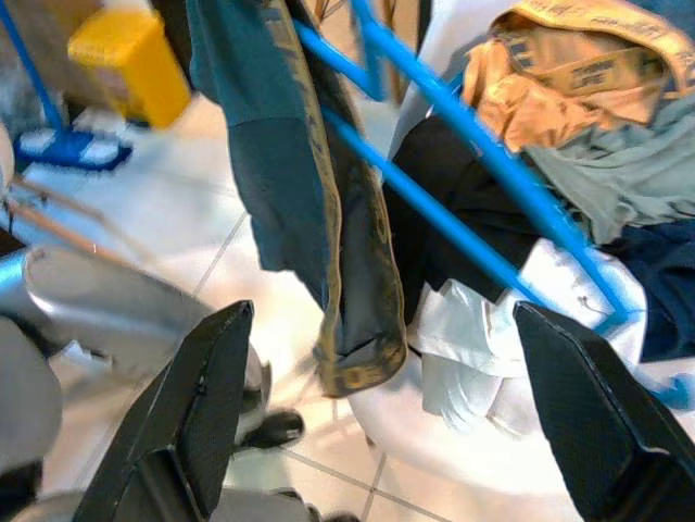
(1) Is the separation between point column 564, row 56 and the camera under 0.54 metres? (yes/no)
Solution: yes
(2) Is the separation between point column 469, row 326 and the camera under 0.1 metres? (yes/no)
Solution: no
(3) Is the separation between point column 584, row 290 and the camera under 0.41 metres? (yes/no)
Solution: yes
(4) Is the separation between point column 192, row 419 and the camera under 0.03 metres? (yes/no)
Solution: no
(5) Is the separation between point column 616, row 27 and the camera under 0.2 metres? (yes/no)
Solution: no
